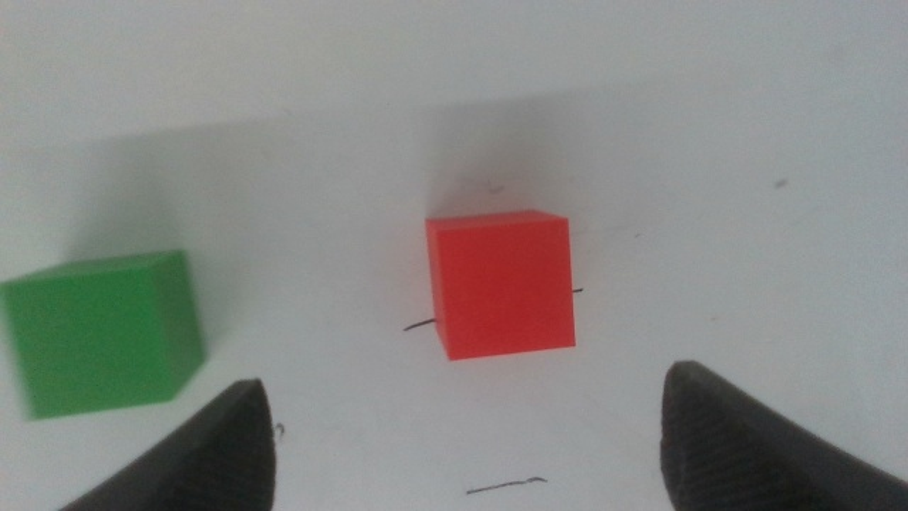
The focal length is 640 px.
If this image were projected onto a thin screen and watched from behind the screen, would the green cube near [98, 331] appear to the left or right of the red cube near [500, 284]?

right

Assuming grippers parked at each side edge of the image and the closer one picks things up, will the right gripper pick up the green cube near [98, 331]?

no

